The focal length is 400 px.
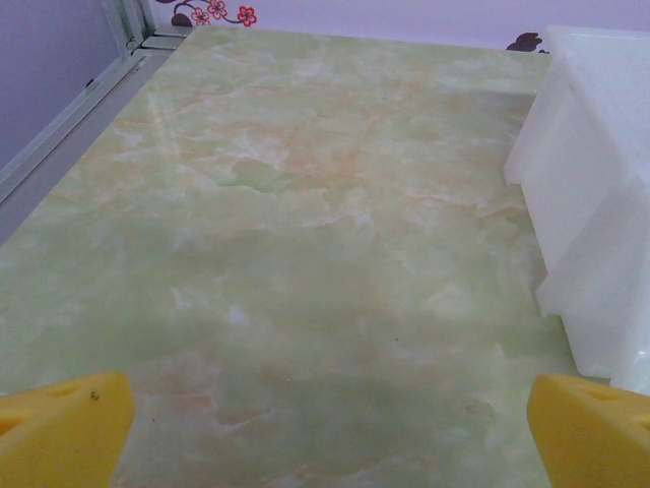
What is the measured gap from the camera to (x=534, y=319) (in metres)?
0.182

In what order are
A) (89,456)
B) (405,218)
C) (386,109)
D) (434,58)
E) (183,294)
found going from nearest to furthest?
(89,456) → (183,294) → (405,218) → (386,109) → (434,58)

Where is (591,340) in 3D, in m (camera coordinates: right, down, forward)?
(0.106, 0.038, 0.157)

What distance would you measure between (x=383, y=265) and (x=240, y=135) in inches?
5.51

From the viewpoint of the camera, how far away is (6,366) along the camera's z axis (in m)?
0.163

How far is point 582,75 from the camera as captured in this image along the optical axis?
172 mm

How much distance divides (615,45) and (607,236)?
0.124 m

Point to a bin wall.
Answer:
[594, 203]

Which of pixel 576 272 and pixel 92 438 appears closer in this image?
pixel 92 438

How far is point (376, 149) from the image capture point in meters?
0.263

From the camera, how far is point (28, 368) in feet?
0.533

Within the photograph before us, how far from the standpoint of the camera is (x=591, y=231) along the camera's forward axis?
0.150 metres

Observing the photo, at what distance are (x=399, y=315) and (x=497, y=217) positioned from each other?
0.090m

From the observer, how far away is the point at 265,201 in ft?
0.752

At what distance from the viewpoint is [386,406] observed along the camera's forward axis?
15.6 centimetres

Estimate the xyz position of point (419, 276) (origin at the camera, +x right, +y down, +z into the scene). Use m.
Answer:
(0.047, 0.016, 0.197)

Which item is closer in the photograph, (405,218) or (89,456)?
(89,456)
